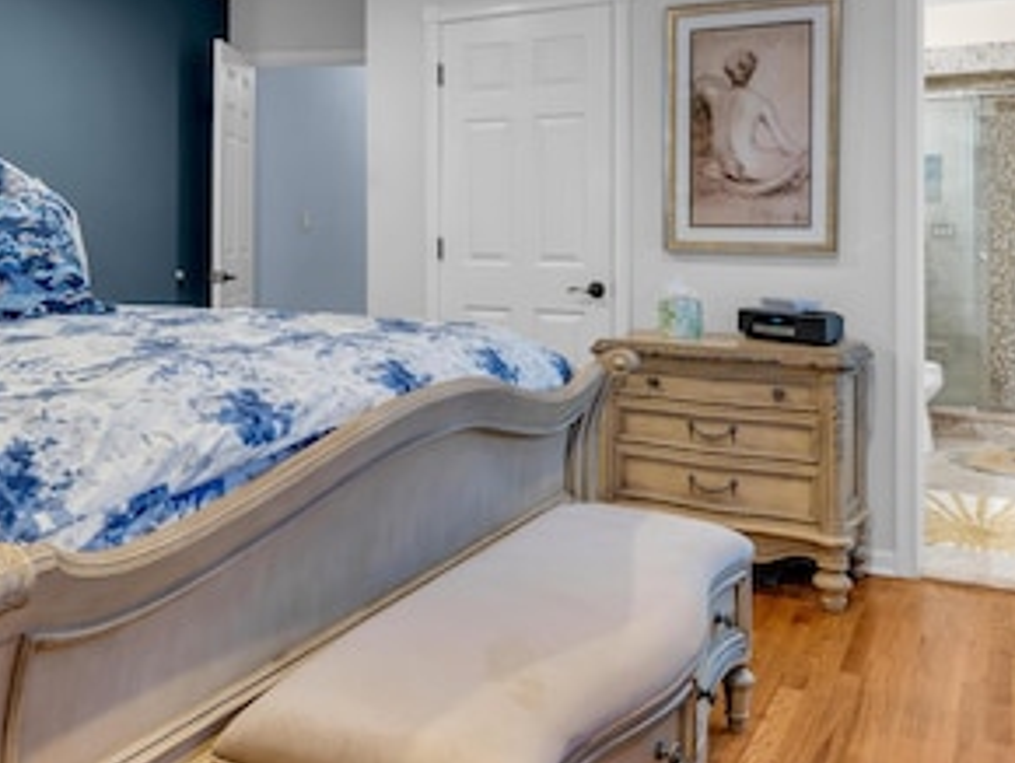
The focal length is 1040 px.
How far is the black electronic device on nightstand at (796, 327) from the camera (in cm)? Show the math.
Opposite edges: (736, 325), (844, 329)
Real size ≈ 35.6 cm
Size in the image = √((844 - 736)² + (329 - 325)²) = 108 px
Distance from the camera = focal length × real size / size in the image = 1040 × 35.6 / 108 = 342.8 cm
